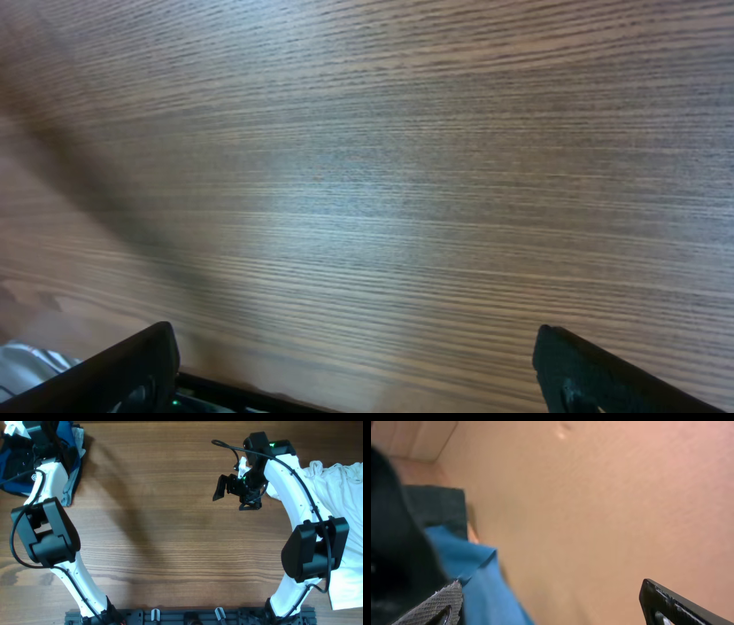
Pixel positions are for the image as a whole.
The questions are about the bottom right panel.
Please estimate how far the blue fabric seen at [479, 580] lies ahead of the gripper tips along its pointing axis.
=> approx. 98 mm
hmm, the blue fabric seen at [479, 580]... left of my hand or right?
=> left
